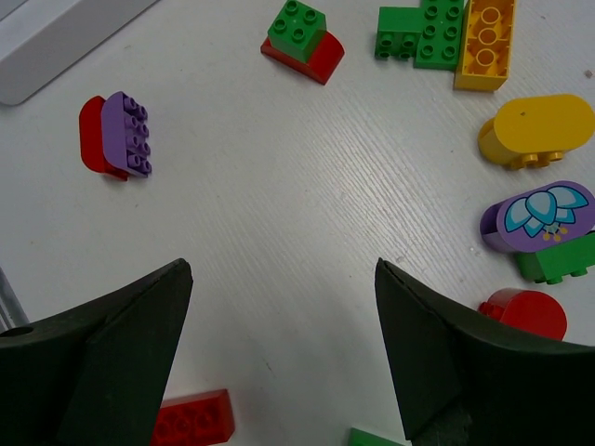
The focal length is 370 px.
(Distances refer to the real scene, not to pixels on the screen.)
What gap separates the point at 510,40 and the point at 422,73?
0.203 feet

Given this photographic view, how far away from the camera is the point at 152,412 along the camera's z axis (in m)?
0.113

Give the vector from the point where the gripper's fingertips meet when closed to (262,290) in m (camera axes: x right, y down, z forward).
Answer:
(-0.021, 0.032, 0.136)

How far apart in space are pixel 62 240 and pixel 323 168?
23.3cm

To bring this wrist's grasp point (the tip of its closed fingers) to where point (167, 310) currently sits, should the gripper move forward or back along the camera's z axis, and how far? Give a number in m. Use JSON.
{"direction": "back", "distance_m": 0.025}

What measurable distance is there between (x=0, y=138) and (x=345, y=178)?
318 millimetres

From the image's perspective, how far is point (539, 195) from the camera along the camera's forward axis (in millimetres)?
235

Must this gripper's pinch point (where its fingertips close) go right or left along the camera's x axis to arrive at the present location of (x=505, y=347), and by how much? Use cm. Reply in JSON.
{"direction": "right", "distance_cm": 4.4}

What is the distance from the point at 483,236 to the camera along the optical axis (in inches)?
10.33

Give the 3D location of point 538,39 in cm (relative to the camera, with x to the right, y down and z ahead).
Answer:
(18.4, -14.5, 27.6)

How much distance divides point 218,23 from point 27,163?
0.697ft

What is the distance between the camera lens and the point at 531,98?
243 mm

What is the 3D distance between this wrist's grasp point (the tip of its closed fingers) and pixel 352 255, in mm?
138

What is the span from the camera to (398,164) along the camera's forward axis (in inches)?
11.06

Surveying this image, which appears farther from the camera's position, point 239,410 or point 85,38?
point 85,38

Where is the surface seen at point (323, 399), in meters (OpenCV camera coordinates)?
(0.020, 0.128, 0.271)

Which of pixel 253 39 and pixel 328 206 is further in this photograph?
pixel 253 39

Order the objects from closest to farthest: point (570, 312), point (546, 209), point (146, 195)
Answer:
point (546, 209) → point (570, 312) → point (146, 195)

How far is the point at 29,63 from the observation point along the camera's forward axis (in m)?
0.302

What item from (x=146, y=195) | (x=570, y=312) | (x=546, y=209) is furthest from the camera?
(x=146, y=195)

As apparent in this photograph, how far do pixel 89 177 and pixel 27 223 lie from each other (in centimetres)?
7.1

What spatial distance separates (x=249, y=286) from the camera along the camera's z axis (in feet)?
0.942

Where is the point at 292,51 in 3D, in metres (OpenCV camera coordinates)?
(-0.004, -0.133, 0.272)

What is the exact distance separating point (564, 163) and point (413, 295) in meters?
0.238

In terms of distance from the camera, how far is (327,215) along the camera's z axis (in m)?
0.285

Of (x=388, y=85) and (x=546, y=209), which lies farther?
(x=388, y=85)

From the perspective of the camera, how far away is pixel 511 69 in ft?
0.907
